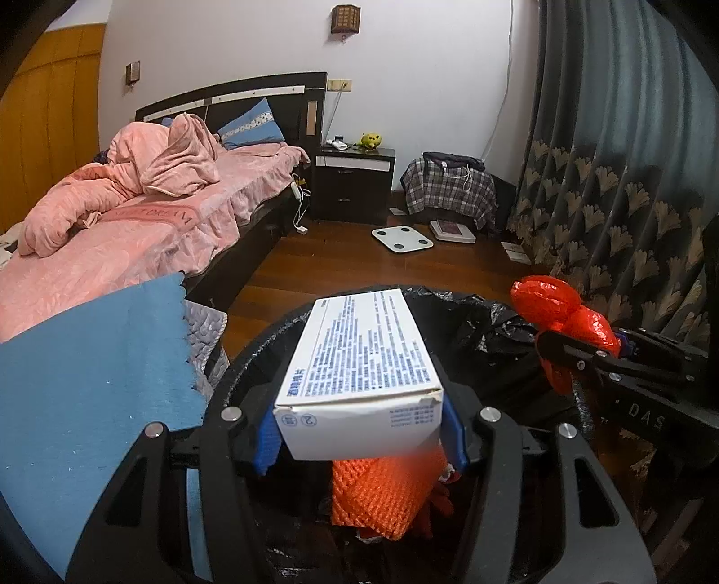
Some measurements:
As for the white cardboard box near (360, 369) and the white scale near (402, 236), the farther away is the white scale.
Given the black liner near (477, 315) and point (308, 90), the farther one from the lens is point (308, 90).
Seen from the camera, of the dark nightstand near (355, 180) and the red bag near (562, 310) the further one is the dark nightstand.
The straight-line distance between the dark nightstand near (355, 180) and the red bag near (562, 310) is 1610 millimetres.
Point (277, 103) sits 1560 millimetres from the camera.
